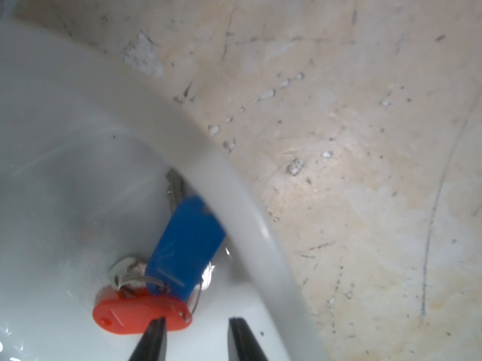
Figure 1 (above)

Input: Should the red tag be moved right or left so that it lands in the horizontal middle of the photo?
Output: Right.
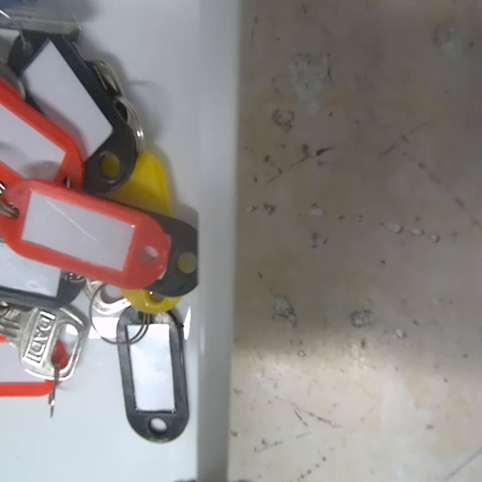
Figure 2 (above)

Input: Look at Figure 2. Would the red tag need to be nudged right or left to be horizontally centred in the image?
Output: Right.
